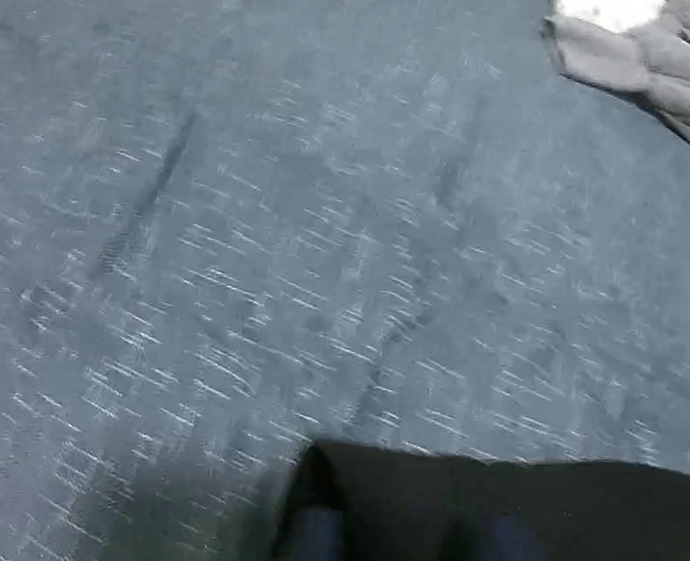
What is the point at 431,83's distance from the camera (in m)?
0.30

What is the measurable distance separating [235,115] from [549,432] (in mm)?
202

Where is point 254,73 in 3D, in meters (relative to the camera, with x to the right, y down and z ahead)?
(-0.049, -0.110, 0.266)

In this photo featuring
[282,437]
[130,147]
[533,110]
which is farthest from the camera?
[533,110]

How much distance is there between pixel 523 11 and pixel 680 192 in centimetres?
20.0

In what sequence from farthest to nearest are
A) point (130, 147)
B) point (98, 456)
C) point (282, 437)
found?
point (130, 147)
point (282, 437)
point (98, 456)

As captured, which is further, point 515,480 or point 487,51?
point 487,51

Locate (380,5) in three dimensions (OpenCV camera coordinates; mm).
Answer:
(18, -192, 338)

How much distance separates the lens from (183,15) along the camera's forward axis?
0.28 meters

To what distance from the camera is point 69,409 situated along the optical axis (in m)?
0.16

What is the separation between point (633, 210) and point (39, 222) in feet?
1.05

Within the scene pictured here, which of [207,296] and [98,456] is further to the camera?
[207,296]

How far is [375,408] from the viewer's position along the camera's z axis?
0.19m

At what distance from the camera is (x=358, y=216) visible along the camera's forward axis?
235mm

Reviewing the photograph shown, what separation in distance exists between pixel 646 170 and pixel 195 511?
1.136 feet

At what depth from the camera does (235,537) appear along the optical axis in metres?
0.15

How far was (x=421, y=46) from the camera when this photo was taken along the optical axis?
12.73 inches

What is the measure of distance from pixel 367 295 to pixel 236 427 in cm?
7.5

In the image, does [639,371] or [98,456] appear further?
[639,371]

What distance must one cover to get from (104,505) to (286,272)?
109 millimetres

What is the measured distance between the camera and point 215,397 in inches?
6.92

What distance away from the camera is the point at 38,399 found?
15.7 cm

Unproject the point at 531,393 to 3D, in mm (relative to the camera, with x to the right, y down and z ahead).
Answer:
(78, 46, 211)
